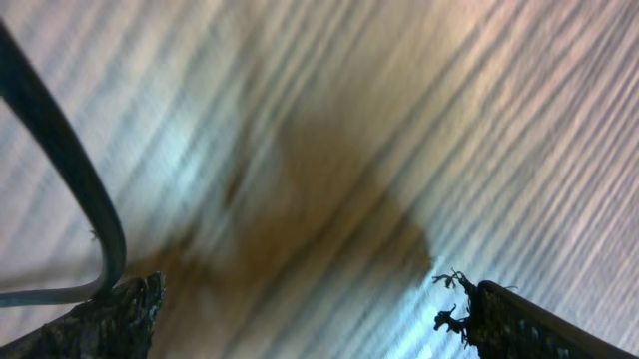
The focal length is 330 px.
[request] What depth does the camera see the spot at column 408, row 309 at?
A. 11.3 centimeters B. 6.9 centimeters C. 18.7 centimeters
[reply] A.
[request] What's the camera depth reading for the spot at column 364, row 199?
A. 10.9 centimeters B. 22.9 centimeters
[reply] A.
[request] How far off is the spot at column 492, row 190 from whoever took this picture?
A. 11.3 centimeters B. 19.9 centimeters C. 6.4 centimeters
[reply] A.
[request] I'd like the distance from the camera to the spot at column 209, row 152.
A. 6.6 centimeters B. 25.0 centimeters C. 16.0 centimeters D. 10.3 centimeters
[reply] D.
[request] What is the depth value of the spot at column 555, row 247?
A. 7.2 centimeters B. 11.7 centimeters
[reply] B.
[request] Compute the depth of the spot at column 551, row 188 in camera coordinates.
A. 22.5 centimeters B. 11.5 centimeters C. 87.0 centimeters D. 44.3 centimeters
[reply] B.
